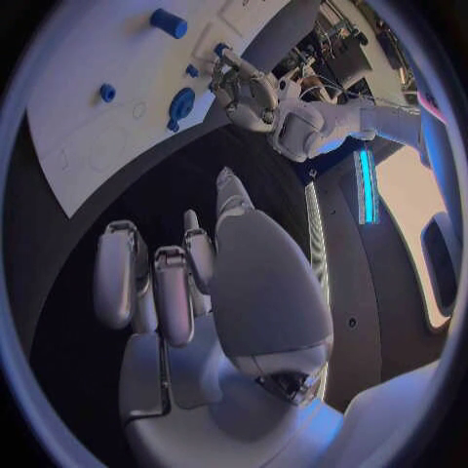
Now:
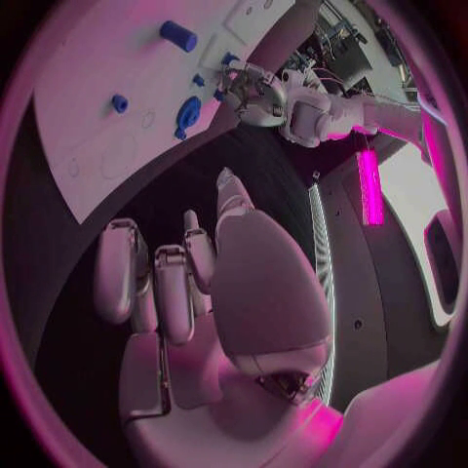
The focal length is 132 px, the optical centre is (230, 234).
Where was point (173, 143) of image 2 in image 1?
[165, 135]
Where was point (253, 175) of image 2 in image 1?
[249, 172]
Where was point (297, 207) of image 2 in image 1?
[293, 204]
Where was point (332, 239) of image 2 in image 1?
[328, 237]
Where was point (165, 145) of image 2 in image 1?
[157, 137]
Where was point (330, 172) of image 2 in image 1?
[326, 171]
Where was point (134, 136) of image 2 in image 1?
[124, 127]
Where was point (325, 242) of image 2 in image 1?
[320, 240]
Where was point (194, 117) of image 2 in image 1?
[187, 109]
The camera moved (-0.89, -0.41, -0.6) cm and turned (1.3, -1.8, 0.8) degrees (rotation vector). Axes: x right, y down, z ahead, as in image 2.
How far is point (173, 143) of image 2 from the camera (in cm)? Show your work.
Match in image 1: (165, 135)
Lens distortion: too large to triangulate
Estimated depth ≈ 26.1 cm
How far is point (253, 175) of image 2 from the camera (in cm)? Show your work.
Match in image 1: (249, 172)
Lens distortion: too large to triangulate
Estimated depth ≈ 143.1 cm
